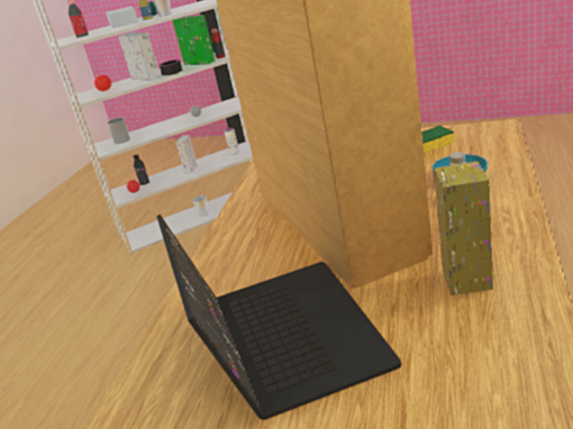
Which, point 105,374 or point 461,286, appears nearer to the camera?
point 461,286

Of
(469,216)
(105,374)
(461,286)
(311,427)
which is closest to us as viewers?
(311,427)

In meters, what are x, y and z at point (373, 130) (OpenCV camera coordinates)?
(0.143, -0.138, 1.018)

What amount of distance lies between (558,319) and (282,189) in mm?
623

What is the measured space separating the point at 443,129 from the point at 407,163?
2.000ft

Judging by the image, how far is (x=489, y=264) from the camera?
3.366 feet

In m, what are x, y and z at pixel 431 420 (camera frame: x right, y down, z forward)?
(0.196, 0.278, 0.828)

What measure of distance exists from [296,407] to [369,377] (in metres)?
0.117

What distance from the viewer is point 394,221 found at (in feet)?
3.624

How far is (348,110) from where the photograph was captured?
98.7 cm

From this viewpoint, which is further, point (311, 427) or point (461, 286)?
point (461, 286)

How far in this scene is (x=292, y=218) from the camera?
1.352 metres

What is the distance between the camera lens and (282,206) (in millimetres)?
1398

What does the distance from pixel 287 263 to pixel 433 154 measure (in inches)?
21.95

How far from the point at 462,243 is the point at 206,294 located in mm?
432

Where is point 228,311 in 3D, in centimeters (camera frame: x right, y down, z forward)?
(-10.5, 17.6, 111.9)

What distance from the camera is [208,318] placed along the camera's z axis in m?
0.901

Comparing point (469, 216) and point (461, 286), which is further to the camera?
point (461, 286)

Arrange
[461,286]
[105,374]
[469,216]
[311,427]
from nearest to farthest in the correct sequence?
1. [311,427]
2. [469,216]
3. [461,286]
4. [105,374]

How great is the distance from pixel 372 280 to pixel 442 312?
6.19 inches

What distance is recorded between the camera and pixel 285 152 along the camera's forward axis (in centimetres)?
123.1

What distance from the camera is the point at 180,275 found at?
2.885 ft

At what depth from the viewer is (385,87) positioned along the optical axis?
39.21 inches
